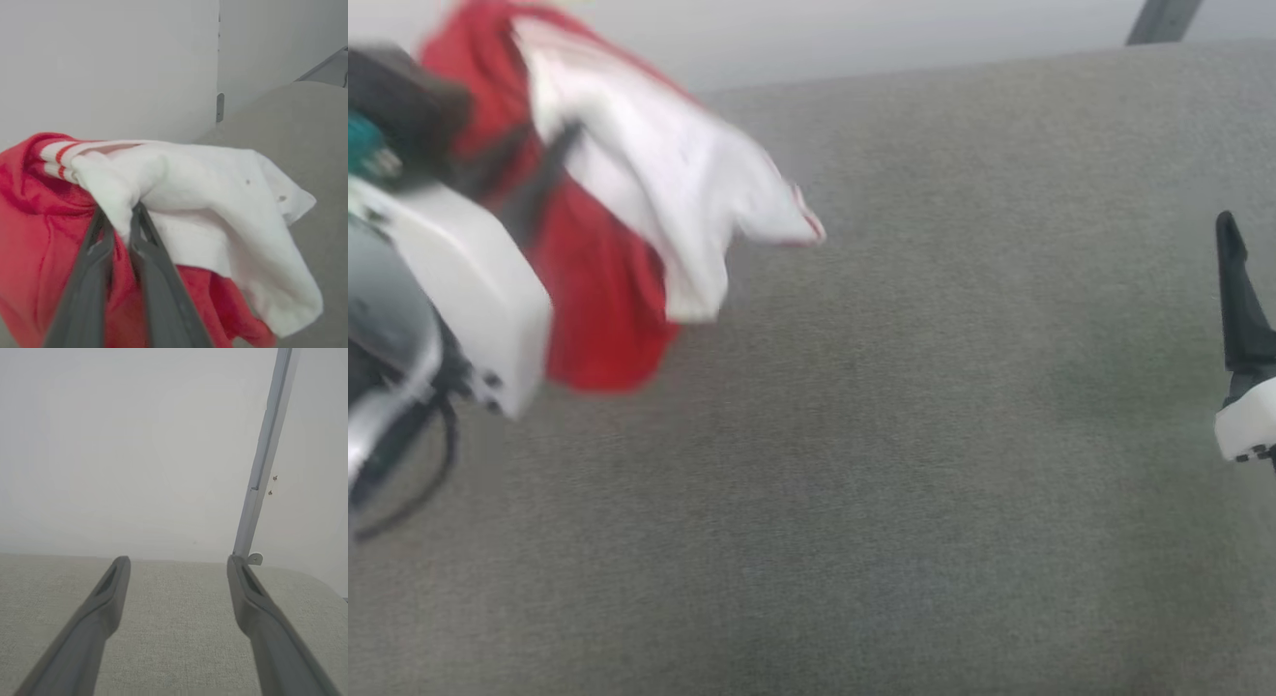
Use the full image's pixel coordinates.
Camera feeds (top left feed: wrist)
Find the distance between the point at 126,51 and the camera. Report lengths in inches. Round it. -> 18 in.
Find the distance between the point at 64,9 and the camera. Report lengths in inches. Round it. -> 14 in.
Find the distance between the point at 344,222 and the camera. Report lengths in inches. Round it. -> 15 in.
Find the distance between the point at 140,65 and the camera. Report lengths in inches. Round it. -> 20 in.
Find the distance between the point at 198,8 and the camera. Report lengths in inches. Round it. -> 21 in.
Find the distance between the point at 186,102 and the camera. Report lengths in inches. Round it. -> 26 in.
